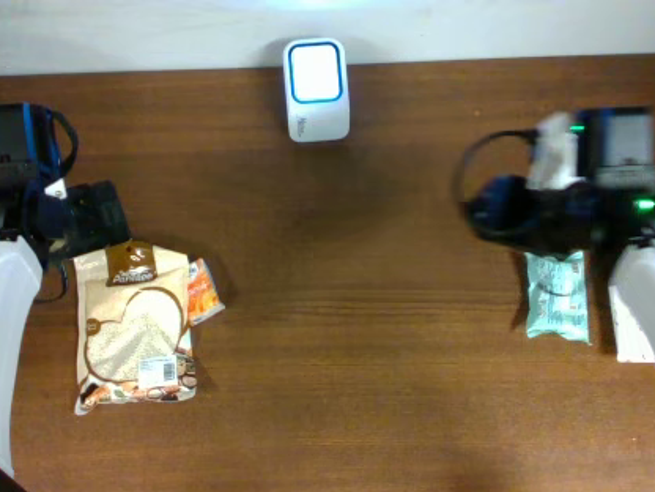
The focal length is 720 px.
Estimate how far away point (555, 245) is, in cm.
68.6
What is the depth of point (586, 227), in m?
0.578
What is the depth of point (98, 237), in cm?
72.0
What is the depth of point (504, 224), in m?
0.701
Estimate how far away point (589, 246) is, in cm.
57.5
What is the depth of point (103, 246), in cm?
72.0
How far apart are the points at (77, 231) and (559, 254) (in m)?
0.484
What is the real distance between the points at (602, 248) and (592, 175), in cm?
8.8
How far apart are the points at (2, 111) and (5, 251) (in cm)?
14.8
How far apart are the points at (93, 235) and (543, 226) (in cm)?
43.9
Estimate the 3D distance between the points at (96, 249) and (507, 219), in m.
0.410
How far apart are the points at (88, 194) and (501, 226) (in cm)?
40.9
